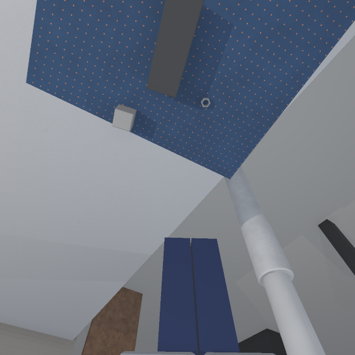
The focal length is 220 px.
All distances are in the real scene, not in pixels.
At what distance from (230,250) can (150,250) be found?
4.087 ft

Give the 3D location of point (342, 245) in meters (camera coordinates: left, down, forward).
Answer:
(-0.977, 0.403, 1.282)

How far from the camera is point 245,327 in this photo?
2286mm

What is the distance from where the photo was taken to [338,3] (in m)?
0.27

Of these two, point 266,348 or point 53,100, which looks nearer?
point 53,100

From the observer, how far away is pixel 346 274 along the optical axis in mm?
1777

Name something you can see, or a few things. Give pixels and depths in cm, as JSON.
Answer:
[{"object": "nut", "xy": [205, 99], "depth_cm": 32.8}, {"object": "cube", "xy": [123, 117], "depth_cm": 32.2}, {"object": "block", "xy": [174, 45], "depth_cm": 26.7}]

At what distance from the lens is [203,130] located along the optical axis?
361 mm

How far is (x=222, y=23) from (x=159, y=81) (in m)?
0.11

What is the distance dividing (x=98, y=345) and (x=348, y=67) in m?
2.16

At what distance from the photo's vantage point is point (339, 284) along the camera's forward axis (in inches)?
72.86

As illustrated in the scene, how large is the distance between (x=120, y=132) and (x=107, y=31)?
0.14 metres

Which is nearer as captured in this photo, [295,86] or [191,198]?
[295,86]

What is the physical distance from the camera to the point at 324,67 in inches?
12.19

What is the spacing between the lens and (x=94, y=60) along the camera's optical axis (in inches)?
12.09

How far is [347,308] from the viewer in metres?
2.07

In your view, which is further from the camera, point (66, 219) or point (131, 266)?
point (131, 266)

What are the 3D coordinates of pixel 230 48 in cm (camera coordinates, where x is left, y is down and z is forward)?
(-7.2, -17.7, 29.8)
